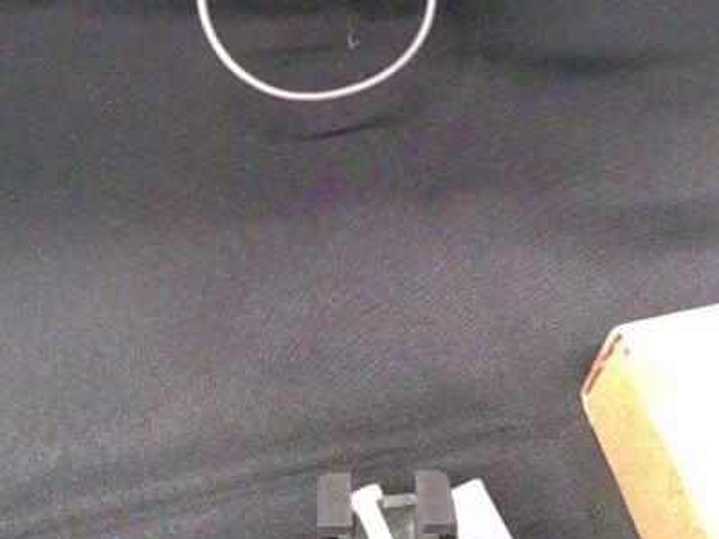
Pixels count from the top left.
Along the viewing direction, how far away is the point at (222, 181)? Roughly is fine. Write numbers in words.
Twenty-six centimetres.
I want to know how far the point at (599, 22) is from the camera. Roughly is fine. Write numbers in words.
Thirty-one centimetres.
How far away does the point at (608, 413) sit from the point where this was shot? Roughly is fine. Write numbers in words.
Twenty centimetres.
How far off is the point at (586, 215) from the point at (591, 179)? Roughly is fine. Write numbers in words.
Two centimetres.
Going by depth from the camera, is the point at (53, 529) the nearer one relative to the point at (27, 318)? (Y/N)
Y.
